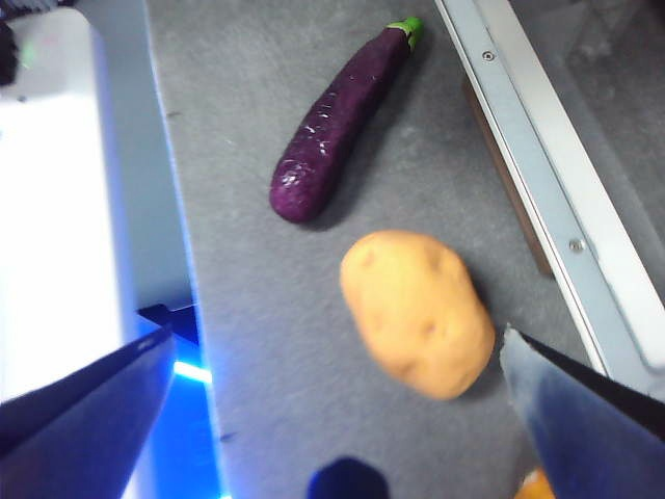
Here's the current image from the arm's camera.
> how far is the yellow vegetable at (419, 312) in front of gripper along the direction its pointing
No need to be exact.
Approx. 0.08 meters.
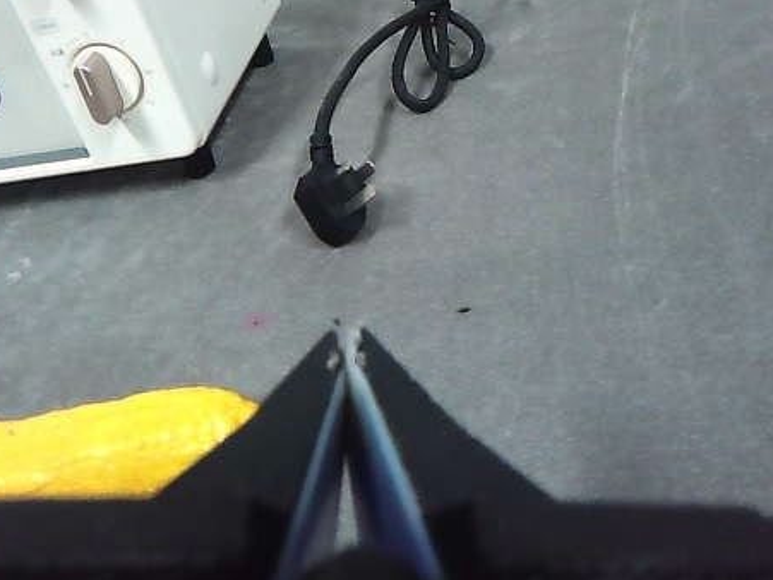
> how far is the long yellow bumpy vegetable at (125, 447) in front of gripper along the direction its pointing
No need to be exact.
Approx. 0.09 meters.
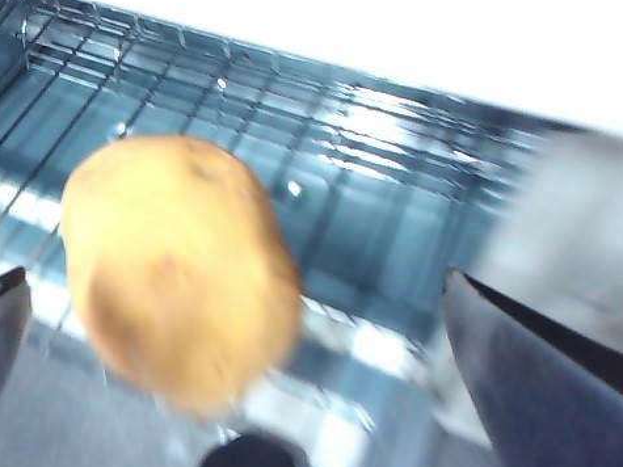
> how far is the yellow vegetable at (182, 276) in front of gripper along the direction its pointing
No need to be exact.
Approx. 0.01 meters.
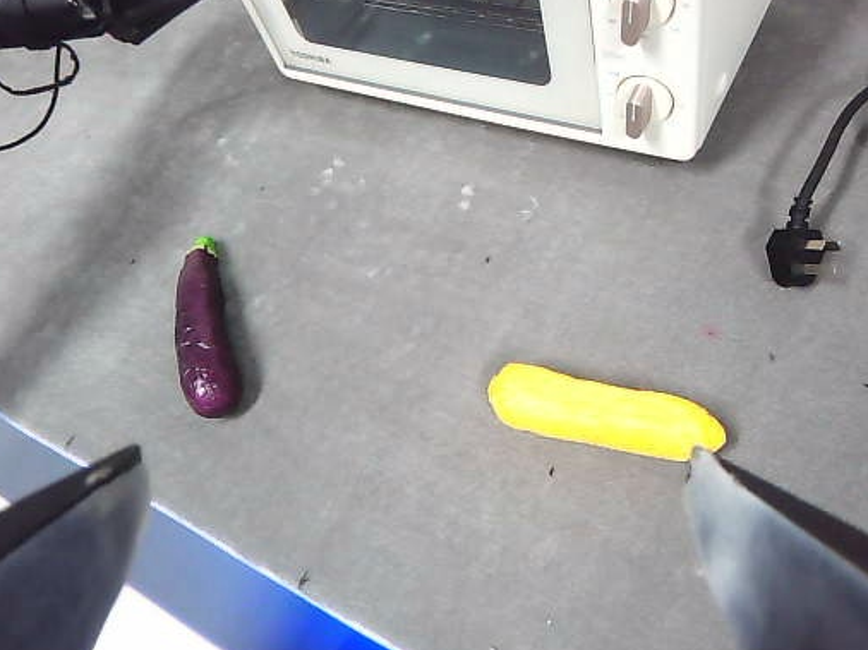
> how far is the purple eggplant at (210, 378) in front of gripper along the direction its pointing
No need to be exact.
Approx. 0.35 meters.
